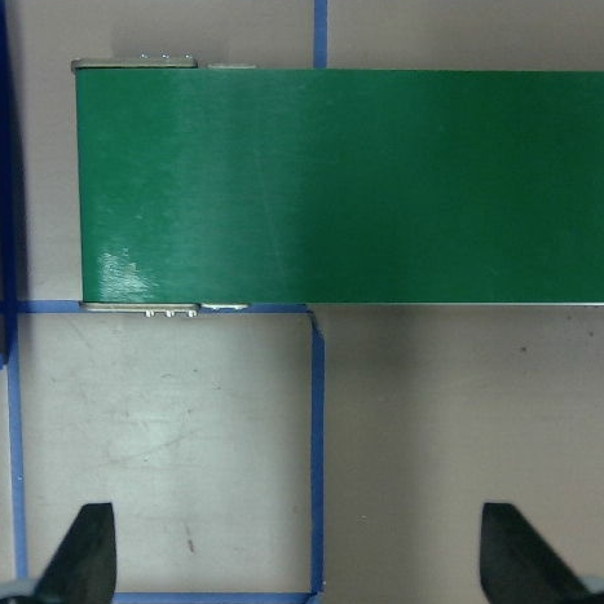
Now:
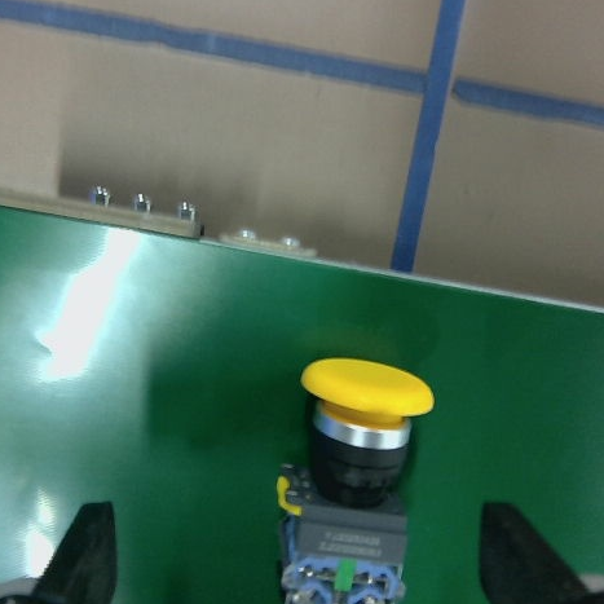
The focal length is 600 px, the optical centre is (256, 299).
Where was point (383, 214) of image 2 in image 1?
[303, 63]
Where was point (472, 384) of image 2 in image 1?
[350, 122]
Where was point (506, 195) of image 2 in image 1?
[373, 40]
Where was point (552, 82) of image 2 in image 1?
out of view
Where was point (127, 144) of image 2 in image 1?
[150, 48]
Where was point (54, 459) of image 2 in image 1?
[142, 197]
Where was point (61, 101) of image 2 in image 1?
[109, 30]
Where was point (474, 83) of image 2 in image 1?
out of view
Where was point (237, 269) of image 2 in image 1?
[218, 80]
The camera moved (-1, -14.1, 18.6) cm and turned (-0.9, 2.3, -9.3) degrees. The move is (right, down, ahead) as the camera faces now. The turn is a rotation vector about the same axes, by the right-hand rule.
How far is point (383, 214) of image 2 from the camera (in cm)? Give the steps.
Same point in image 1: (303, 63)
Lens distortion: small
Without the rotation = (303, 63) rotated by (0.9, -2.3, 9.3) degrees = (317, 62)
Parallax in y = 62 − 214 = -152 px
Pixels from centre = 62 − 299 = -237 px
Depth = (focal length × move down − pixels from centre × move ahead) ÷ parallax = (600 × (-14.1) − (-237) × 18.6) ÷ (-152) = (-8460 − (-4408.2)) ÷ (-152) = -4051.8 ÷ (-152) = 26.7 cm
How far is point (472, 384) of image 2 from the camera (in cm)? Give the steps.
Same point in image 1: (350, 122)
Lens distortion: small
Without the rotation = (350, 122) rotated by (0.9, -2.3, 9.3) degrees = (354, 128)
Parallax in y = 128 − 384 = -256 px
Pixels from centre = 128 − 299 = -171 px
Depth = (focal length × move down − pixels from centre × move ahead) ÷ parallax = (600 × (-14.1) − (-171) × 18.6) ÷ (-256) = (-8460 − (-3180.6)) ÷ (-256) = -5279.4 ÷ (-256) = 20.6 cm
